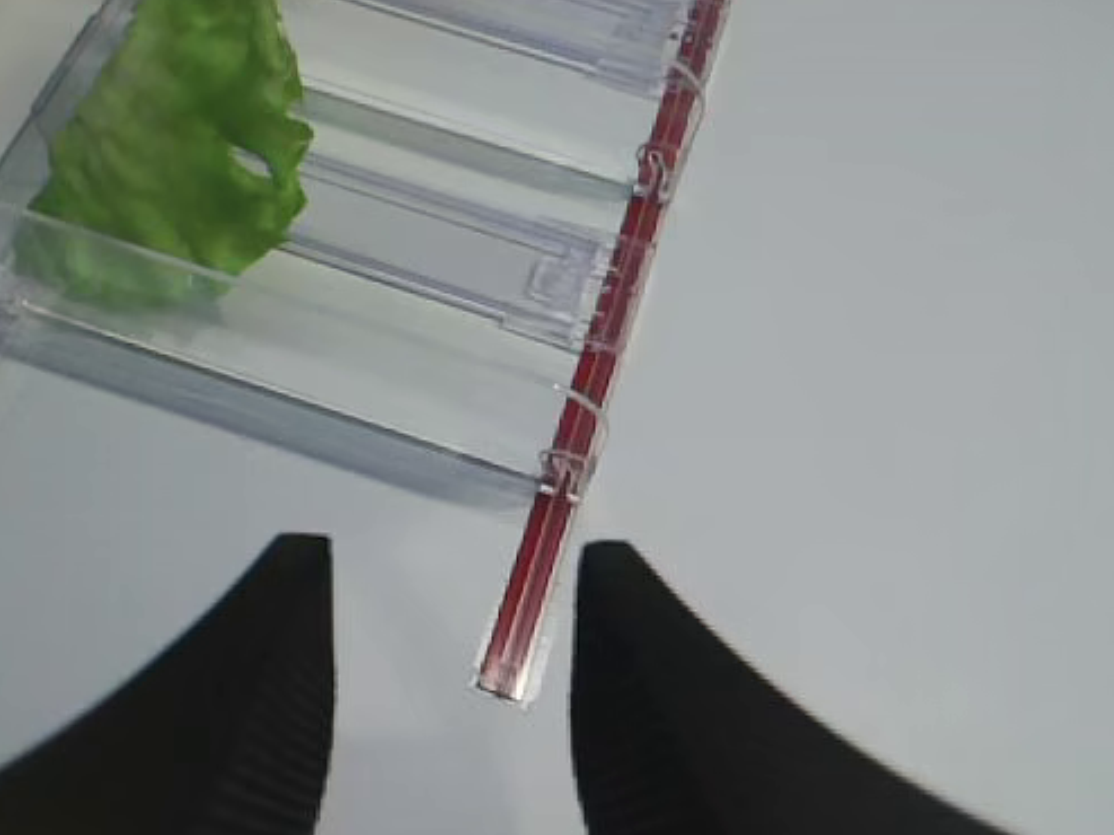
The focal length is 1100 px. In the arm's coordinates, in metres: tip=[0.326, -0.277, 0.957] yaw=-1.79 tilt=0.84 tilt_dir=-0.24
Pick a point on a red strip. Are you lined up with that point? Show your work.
Red strip: pixel (515, 637)
Where the gripper would land, going straight down: (446, 767)
Offset right in the picture ≈ 0.017 m
Offset up in the picture ≈ 0.030 m
Picture right, in the arm's axes = (cos(yaw), sin(yaw)) = (cos(-1.79), sin(-1.79)) = (-0.217, -0.976)
Picture up, in the arm's axes = (-sin(yaw), cos(yaw)) = (0.976, -0.217)
Move = offset right * picture right + offset up * picture up = 0.017 * (-0.217, -0.976) + 0.030 * (0.976, -0.217) = (0.026, -0.023) m
Target = tip + move = (0.326, -0.277) + (0.026, -0.023) = (0.352, -0.300) m
Length of the move = sqrt(0.026^2 + (-0.023)^2) = 0.035 m
Lined up (within 0.02 m)? 0.035 >= 0.02, so no
